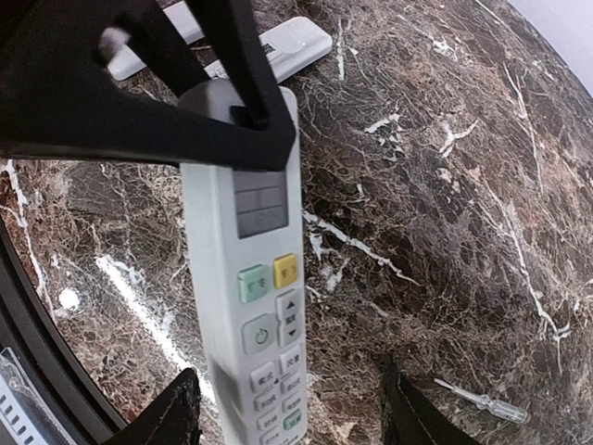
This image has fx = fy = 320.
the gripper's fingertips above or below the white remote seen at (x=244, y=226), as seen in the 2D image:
Below.
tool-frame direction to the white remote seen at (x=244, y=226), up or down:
Up.
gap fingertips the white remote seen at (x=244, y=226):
5.3 cm.
